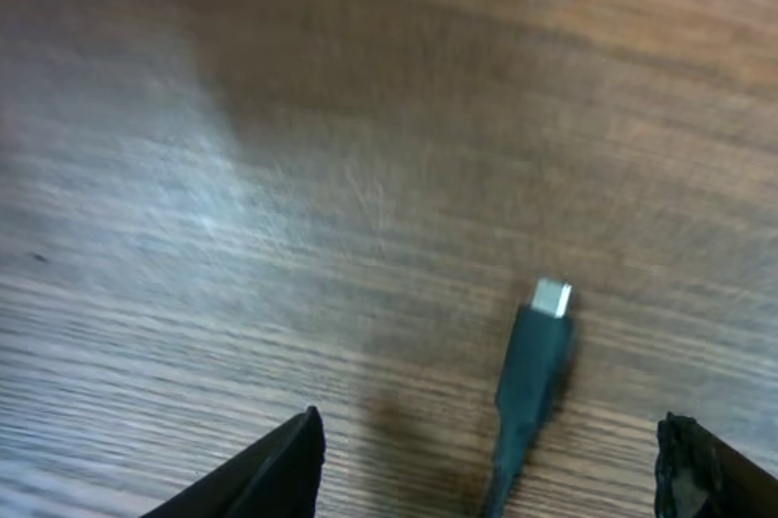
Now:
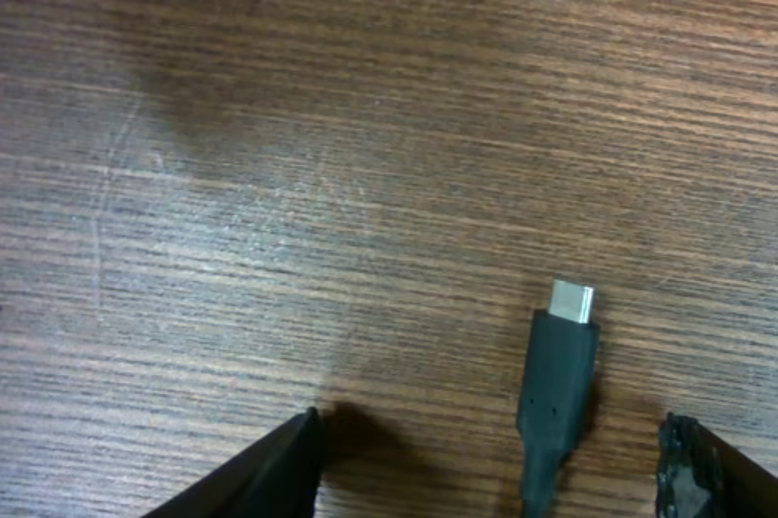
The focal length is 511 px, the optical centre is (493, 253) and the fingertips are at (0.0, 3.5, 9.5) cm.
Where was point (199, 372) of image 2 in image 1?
[218, 333]
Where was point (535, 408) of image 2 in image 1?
[512, 389]
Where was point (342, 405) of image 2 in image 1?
[343, 374]
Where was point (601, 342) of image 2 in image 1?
[573, 338]
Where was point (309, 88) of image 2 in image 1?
[345, 99]
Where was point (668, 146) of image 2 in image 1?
[643, 177]
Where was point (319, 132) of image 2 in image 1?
[350, 137]
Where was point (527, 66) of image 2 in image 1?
[531, 100]
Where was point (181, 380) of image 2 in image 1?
[200, 339]
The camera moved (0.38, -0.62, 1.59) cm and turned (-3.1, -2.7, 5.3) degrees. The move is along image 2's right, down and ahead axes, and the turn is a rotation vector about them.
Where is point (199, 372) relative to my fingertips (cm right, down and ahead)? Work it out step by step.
Same point in image 1: (218, 333)
Lens distortion: small
With the camera's turn undone = (218, 333) rotated by (3.1, 2.7, -5.3) degrees = (257, 327)
Disparity in x = 257 - 199 = 58 px
Pixels from centre = 257 - 493 = -236 px
Depth = (focal length * move right - pixels from centre * move ahead) / disparity = (511 * 0.38 - (-236) * 1.59) / 58 = (194.18 - (-375.24)) / 58 = 569.42 / 58 = 9.8 cm
Right of the camera = (x - centre x) * depth / focal length = (199 - 493) * 9.8 / 511 = -5.6 cm
Down from the camera = (y - centre y) * depth / focal length = (372 - 253) * 9.8 / 511 = 2.3 cm
From the fingertips = (right, down, depth) - fingertips = (-5.6, 2.3, 9.8) - (0.0, 3.5, 9.5) = (-5.6, -1.2, 0.3) cm
If I closed now, would that point be between the fingertips? no
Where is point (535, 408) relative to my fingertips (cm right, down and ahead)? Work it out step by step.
Same point in image 1: (512, 389)
Lens distortion: small
With the camera's turn undone = (512, 389) rotated by (3.1, 2.7, -5.3) degrees = (547, 357)
Disparity in y = 357 - 408 = -51 px
Pixels from centre = 357 - 253 = 104 px
Depth = (focal length * move down - pixels from centre * move ahead) / disparity = (511 * (-0.62) - 104 * 1.59) / (-51) = (-316.82 - 165.36) / (-51) = -482.18 / (-51) = 9.5 cm
Right of the camera = (x - centre x) * depth / focal length = (535 - 493) * 9.5 / 511 = 0.8 cm
Down from the camera = (y - centre y) * depth / focal length = (408 - 253) * 9.5 / 511 = 2.9 cm
From the fingertips = (right, down, depth) - fingertips = (0.8, 2.9, 9.5) - (0.0, 3.5, 9.5) = (0.8, -0.6, 0.0) cm
If I closed now, would that point be between the fingertips? yes
